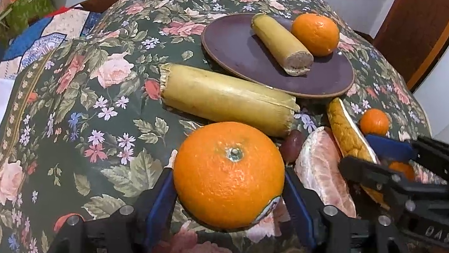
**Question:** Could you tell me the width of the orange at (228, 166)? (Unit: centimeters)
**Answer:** My estimate is 5.8 cm.

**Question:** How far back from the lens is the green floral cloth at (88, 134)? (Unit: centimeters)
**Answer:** Roughly 11.6 cm from the viewpoint.

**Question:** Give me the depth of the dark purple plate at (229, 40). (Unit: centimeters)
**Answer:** Depth: 22.8 cm.

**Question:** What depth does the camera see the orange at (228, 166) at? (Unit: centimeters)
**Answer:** Around 8.9 cm.

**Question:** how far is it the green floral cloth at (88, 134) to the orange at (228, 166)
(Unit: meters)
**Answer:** About 0.105 m, straight-line.

